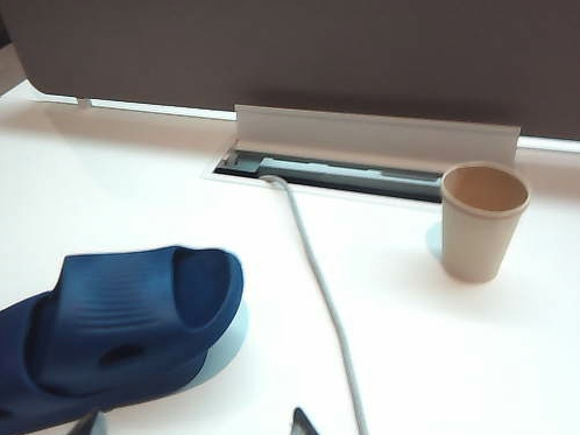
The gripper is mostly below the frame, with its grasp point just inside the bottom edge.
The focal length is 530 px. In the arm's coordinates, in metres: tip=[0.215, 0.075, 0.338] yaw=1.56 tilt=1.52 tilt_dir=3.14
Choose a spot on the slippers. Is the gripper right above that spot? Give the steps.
Slippers: at (78, 331)
Spot straight below the gripper: below the image
Error right in the image ≈ -0.149 m
Error up in the image ≈ 0.222 m
Image right, in the arm's axes = (cos(yaw), sin(yaw)) = (cos(1.56), sin(1.56)) = (0.011, 1.000)
Image up, in the arm's axes = (-sin(yaw), cos(yaw)) = (-1.000, 0.011)
Move = error right × image right + error up × image up = -0.149 × (0.011, 1.000) + 0.222 × (-1.000, 0.011) = (-0.224, -0.147) m
Target = tip + move = (0.215, 0.075) + (-0.224, -0.147) = (-0.009, -0.072) m
Length of the move = √((-0.224)² + (-0.147)²) = 0.268 m
Lined up (within 0.02 m)? 0.268 ≥ 0.02, so no
